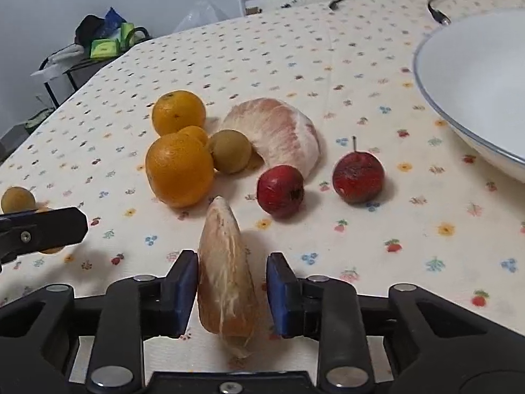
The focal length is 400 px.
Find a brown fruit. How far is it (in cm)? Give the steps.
Pixel: (230, 150)
Edge pixels: (225, 130), (238, 173)
Span in the image = √((238 − 225)² + (173 − 130)²) = 45 px
Actual span ≈ 2.7 cm
Depth = focal length × actual span / span in the image = 400 × 2.7 / 45 = 24.0 cm
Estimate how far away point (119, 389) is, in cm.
5.4
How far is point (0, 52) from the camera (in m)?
2.234
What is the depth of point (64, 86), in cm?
216.9
